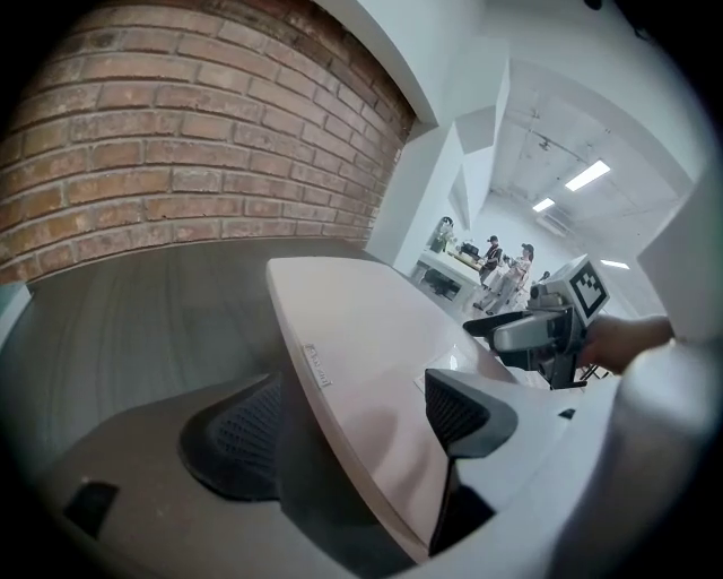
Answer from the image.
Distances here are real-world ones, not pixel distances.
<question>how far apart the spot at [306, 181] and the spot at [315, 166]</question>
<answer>5 centimeters</answer>
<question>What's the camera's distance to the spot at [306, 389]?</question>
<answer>12 centimeters</answer>
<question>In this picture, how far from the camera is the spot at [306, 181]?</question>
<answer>46 centimeters</answer>
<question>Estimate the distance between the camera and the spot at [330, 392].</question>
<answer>11 centimeters</answer>
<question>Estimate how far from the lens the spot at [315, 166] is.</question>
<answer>45 centimeters</answer>
